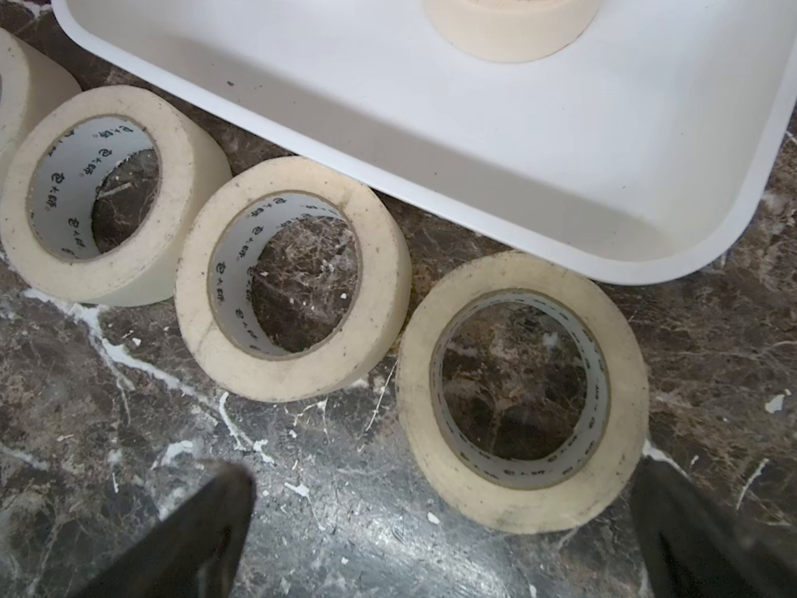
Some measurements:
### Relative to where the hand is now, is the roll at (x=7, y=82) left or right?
Left.

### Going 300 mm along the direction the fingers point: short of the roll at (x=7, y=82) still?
No

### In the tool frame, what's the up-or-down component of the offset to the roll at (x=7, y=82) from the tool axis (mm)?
70 mm up in the tool frame.

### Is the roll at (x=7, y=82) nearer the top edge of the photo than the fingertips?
Yes.

